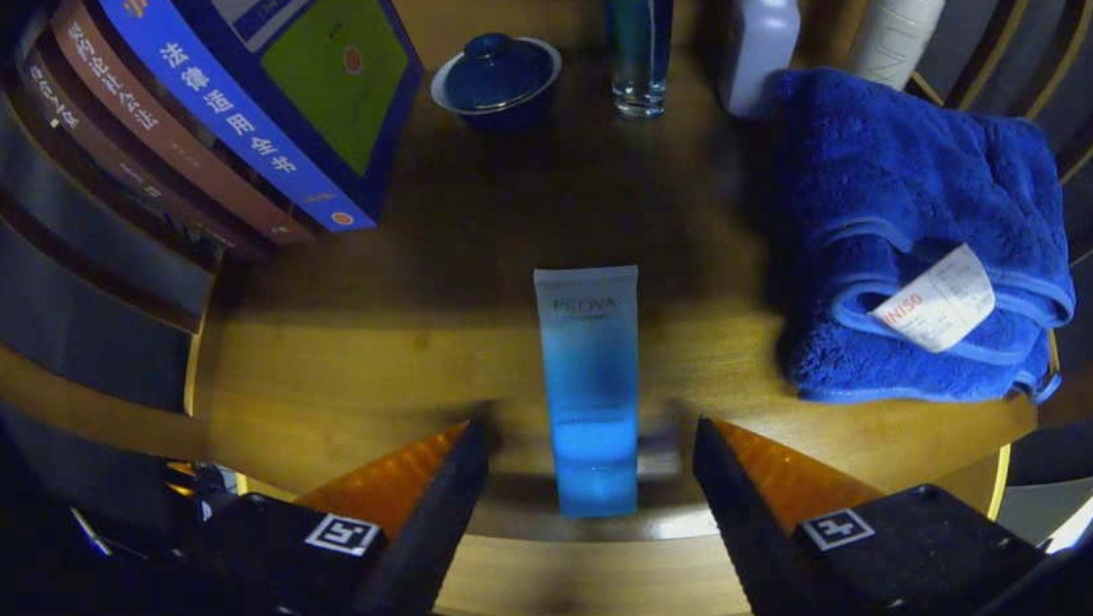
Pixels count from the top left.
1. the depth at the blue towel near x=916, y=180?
131mm
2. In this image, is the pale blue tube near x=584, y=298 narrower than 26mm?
No
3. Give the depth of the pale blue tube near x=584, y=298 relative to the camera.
197mm
